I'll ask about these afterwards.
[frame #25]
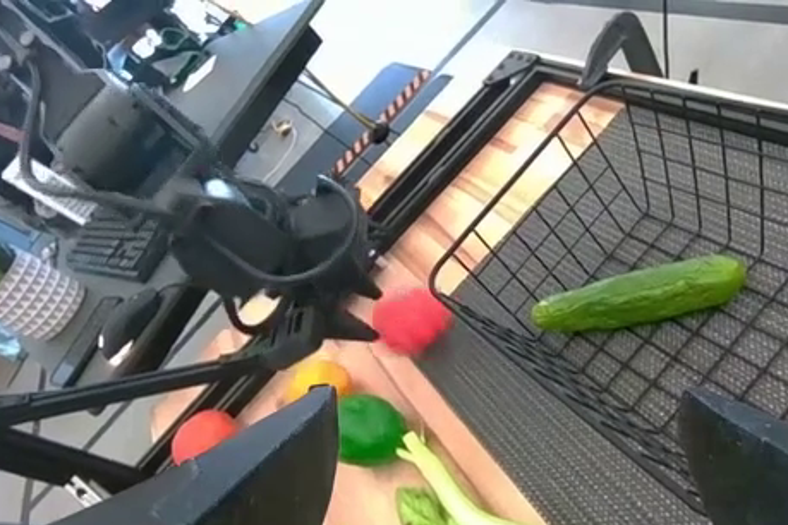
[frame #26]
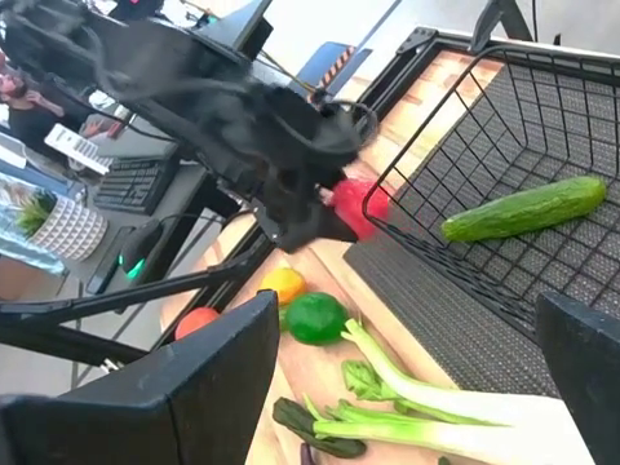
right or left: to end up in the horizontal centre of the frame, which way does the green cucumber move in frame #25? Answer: left
